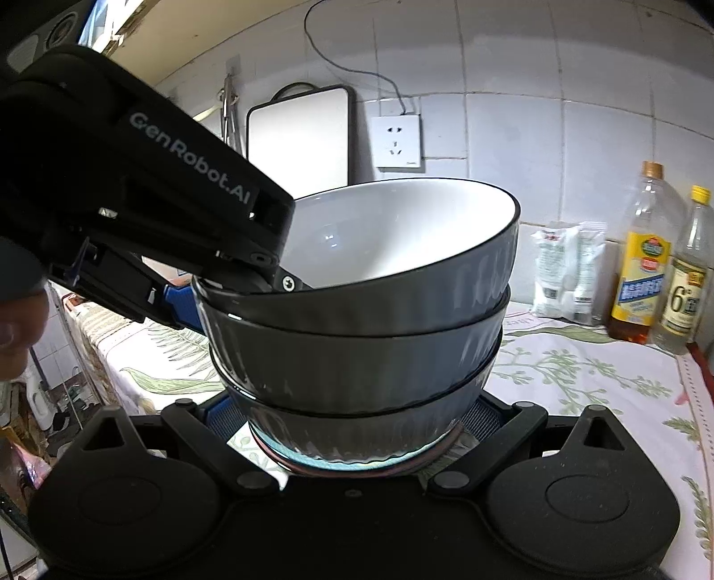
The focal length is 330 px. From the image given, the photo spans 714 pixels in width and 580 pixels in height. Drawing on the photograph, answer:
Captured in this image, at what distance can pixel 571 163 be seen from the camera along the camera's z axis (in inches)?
14.65

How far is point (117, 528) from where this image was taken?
3.6 cm

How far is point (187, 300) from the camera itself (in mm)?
137

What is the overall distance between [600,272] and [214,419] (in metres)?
0.513

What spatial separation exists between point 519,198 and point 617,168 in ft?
0.563

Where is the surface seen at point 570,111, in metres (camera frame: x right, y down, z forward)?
(0.314, -0.284, 0.336)

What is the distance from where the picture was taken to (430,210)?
14.2 cm

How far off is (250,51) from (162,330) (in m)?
0.630

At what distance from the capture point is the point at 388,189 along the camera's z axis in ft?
0.491

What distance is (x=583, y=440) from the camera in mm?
62

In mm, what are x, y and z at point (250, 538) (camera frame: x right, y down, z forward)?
(-16, 37, 43)

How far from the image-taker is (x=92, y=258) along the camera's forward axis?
0.102 m

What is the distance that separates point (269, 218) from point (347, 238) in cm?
8.6

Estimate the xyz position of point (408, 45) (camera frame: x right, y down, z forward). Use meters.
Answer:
(0.093, -0.432, 0.412)

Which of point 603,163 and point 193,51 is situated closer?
point 603,163

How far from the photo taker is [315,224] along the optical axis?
0.156 meters

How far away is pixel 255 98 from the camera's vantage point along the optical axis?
61.0cm

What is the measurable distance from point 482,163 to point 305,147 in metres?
0.322

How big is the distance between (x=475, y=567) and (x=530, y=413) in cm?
5.5

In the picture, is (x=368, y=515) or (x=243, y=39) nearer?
(x=368, y=515)

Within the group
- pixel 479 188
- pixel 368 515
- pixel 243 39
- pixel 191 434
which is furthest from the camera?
pixel 243 39

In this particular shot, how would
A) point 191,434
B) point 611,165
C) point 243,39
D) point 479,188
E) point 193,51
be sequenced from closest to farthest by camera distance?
1. point 191,434
2. point 479,188
3. point 611,165
4. point 243,39
5. point 193,51
